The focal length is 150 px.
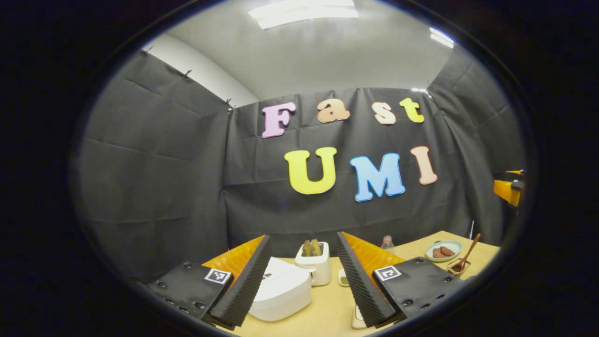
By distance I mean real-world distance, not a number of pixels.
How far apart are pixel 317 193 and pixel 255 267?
78.7 centimetres

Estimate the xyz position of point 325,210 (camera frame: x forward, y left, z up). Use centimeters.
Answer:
(83.1, -14.7, -27.3)

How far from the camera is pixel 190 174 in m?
0.720

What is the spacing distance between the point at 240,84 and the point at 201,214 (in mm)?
2850

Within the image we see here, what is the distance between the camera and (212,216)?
81.0 cm

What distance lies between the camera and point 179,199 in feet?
1.998

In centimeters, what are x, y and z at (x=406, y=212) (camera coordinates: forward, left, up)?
(70.9, -65.2, -30.0)

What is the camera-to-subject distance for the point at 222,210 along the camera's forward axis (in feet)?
3.002

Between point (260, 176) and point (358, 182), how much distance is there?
2.017 ft

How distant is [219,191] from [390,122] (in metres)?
1.315

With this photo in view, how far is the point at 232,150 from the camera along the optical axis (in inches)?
42.46

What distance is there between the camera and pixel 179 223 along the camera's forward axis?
553 mm

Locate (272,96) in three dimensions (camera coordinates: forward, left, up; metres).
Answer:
(2.827, 0.584, 1.792)

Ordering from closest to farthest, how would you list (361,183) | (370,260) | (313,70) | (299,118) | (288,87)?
(370,260) → (361,183) → (299,118) → (313,70) → (288,87)

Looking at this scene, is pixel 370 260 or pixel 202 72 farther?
pixel 202 72

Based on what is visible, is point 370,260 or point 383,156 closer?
point 370,260

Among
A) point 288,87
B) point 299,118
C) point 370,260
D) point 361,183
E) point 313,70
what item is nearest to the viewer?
point 370,260

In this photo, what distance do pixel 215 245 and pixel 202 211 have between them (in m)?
0.271

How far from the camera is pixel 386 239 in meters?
0.454

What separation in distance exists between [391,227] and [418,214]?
21.1 cm

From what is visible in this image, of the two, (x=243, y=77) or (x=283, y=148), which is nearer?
(x=283, y=148)

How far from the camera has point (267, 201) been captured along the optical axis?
0.898m

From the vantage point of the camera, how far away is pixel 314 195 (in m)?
0.858
